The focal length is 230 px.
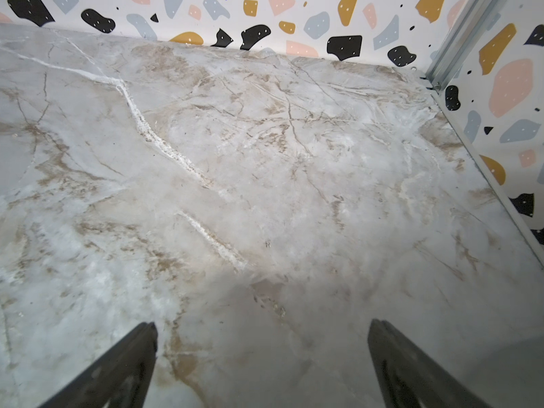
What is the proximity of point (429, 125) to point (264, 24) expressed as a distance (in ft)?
0.91

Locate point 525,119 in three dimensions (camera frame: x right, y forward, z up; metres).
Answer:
(0.299, 0.278, 0.094)

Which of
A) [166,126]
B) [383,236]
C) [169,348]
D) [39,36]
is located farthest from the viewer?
[39,36]

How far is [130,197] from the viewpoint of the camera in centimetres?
18.5

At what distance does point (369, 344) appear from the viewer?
0.10 meters

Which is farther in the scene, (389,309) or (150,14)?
(150,14)

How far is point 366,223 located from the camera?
0.20m

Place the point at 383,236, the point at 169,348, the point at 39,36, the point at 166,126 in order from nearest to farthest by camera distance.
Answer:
1. the point at 169,348
2. the point at 383,236
3. the point at 166,126
4. the point at 39,36

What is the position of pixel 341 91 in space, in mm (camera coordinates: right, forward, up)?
(92, 308, 141)

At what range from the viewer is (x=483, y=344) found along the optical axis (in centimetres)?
15.3

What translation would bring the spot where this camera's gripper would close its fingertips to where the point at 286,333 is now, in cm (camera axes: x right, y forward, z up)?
(1.1, 4.8, -2.5)

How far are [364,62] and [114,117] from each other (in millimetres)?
386

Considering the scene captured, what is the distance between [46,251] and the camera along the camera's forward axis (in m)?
0.15

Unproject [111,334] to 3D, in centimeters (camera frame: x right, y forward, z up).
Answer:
(-9.5, 13.3, -7.2)

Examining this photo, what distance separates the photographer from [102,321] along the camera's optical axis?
0.14m

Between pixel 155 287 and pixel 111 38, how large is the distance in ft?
1.19

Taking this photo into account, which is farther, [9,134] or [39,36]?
[39,36]

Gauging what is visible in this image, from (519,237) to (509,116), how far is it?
0.18 m

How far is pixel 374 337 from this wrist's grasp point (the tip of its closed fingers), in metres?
0.04

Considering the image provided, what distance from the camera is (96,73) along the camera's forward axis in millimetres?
274

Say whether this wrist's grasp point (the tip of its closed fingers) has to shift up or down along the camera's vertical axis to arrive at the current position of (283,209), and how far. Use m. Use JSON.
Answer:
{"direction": "up", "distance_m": 0.046}

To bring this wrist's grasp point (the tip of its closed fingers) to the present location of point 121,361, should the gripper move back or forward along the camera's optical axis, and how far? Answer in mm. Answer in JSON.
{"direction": "back", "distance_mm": 24}

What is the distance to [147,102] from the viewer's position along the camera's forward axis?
0.833 feet

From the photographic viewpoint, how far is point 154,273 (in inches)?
6.09

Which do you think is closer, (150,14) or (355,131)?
(355,131)

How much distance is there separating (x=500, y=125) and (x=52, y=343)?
1.603ft

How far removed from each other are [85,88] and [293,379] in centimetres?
33.9
